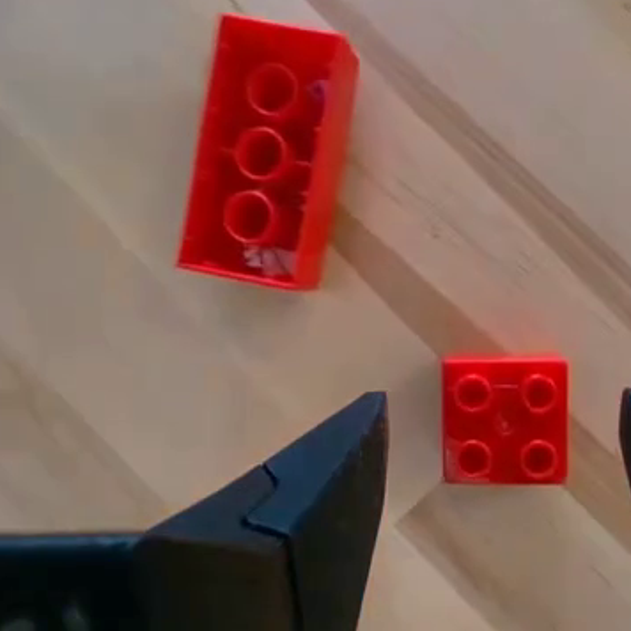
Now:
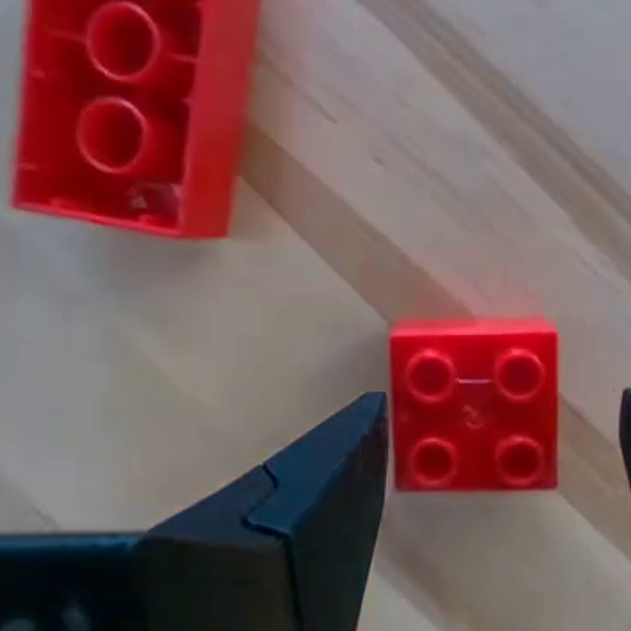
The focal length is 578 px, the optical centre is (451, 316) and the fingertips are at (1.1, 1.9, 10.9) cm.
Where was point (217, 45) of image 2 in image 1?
[323, 152]
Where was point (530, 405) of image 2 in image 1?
[547, 416]
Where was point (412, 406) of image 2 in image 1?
[458, 416]
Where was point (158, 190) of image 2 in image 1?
[277, 255]
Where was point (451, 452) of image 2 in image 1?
[487, 452]
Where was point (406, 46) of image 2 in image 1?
[456, 150]
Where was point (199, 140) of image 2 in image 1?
[309, 219]
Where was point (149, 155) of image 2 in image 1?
[273, 230]
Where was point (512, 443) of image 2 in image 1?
[533, 446]
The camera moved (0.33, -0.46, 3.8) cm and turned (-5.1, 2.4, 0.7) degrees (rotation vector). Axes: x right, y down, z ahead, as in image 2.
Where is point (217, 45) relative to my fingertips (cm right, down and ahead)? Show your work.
In image 1: (323, 152)
Lens distortion: small
With the camera's turn undone = (323, 152) rotated by (5.1, -2.4, -0.7) degrees = (291, 95)
Shift in x = 291 − 217 = 74 px
Pixels from centre = 291 − 451 = -160 px
Depth = (focal length × move right − pixels from centre × move ahead) / shift = (578 × 0.33 − (-160) × 3.8) / 74 = (190.74 − (-608)) / 74 = 798.74 / 74 = 10.8 cm
Right of the camera = (x − centre x) × depth / focal length = (217 − 451) × 10.8 / 578 = -4.4 cm
Down from the camera = (y − centre y) × depth / focal length = (45 − 316) × 10.8 / 578 = -5.1 cm
From the fingertips = (right, down, depth) − fingertips = (-4.4, -5.1, 10.8) − (1.1, 1.9, 10.9) = (-5.5, -7.0, -0.1) cm
If I closed now, would that point be between the fingertips? no
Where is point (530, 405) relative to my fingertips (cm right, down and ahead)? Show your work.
In image 1: (547, 416)
Lens distortion: small
With the camera's turn undone = (547, 416) rotated by (5.1, -2.4, -0.7) degrees = (522, 362)
Shift in y = 362 − 405 = -43 px
Pixels from centre = 362 − 316 = 46 px
Depth = (focal length × move down − pixels from centre × move ahead) / shift = (578 × (-0.46) − 46 × 3.8) / (-43) = (-265.88 − 174.8) / (-43) = -440.68 / (-43) = 10.2 cm
Right of the camera = (x − centre x) × depth / focal length = (530 − 451) × 10.2 / 578 = 1.4 cm
Down from the camera = (y − centre y) × depth / focal length = (405 − 316) × 10.2 / 578 = 1.6 cm
From the fingertips = (right, down, depth) − fingertips = (1.4, 1.6, 10.2) − (1.1, 1.9, 10.9) = (0.3, -0.3, -0.7) cm
If I closed now, would that point be between the fingertips? yes
